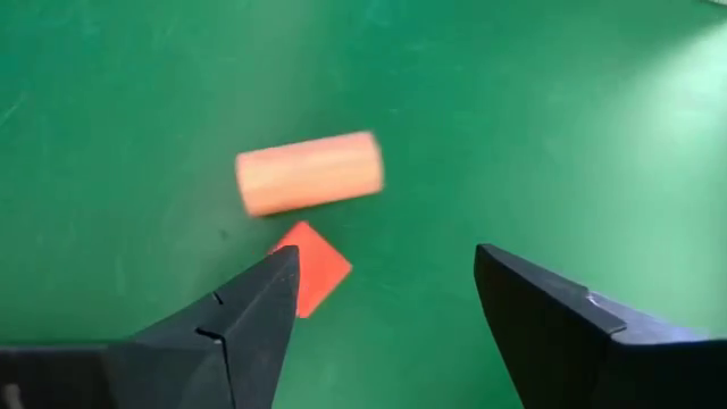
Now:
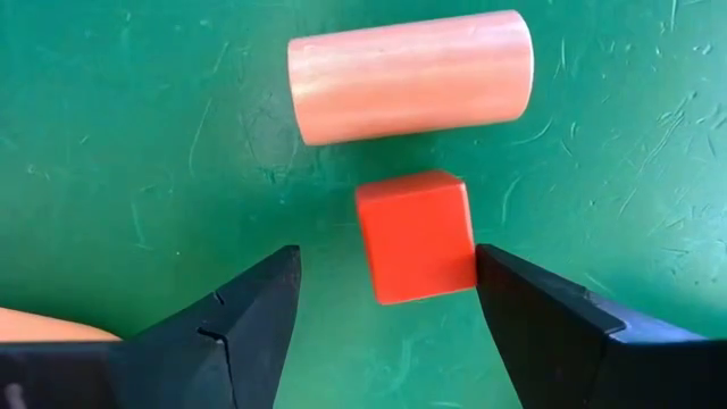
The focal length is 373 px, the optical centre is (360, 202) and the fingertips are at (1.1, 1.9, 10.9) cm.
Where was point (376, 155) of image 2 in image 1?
[293, 219]
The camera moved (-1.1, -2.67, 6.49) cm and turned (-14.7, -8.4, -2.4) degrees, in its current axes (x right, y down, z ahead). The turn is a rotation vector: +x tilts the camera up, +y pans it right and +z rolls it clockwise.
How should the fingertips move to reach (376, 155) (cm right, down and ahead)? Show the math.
Same point in image 1: (293, 219)
Lens distortion: small
Without the rotation = (293, 219) rotated by (14.7, 8.4, 2.4) degrees = (349, 121)
Disparity in y = 121 - 155 = -34 px
Pixels from centre = 121 - 202 = -81 px
Depth = (focal length × move down - pixels from centre × move ahead) / disparity = (373 × (-2.67) - (-81) × 6.49) / (-34) = (-995.91 - (-525.69)) / (-34) = -470.22 / (-34) = 13.8 cm
Right of the camera = (x - centre x) × depth / focal length = (376 - 360) × 13.8 / 373 = 0.6 cm
Down from the camera = (y - centre y) × depth / focal length = (155 - 202) × 13.8 / 373 = -1.7 cm
From the fingertips = (right, down, depth) - fingertips = (0.6, -1.7, 13.8) - (1.1, 1.9, 10.9) = (-0.5, -3.6, 2.9) cm
Would closing now pinch that exact spot? no
